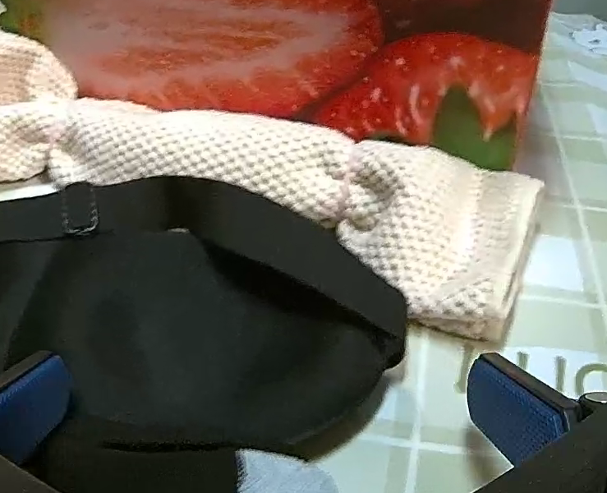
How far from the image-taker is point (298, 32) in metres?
0.218

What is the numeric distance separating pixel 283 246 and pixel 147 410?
6.3cm

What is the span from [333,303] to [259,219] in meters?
0.035

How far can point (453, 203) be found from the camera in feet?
0.675

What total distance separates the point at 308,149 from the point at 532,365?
4.14 inches

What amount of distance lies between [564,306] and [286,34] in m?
0.141

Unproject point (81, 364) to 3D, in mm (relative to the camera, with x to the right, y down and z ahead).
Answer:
(-64, 35, 169)

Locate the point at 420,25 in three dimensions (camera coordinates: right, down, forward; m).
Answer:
(0.042, -0.077, 0.205)

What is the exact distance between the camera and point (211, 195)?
202mm

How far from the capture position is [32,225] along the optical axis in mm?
209

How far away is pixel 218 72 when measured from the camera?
9.31 inches

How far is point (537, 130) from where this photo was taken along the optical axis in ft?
0.963

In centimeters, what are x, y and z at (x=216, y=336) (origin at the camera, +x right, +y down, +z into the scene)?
(-2.6, 2.7, 18.1)

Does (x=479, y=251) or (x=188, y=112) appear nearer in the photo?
(x=479, y=251)

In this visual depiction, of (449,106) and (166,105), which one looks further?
(166,105)

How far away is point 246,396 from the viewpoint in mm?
164

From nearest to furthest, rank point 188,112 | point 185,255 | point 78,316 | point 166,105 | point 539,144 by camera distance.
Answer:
1. point 78,316
2. point 185,255
3. point 188,112
4. point 166,105
5. point 539,144

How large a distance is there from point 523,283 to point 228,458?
0.129 m

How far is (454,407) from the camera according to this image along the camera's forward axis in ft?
0.562

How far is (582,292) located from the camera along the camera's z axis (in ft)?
0.675

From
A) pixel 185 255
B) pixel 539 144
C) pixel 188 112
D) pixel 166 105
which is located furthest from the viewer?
pixel 539 144

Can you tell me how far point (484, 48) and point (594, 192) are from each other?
0.316 feet
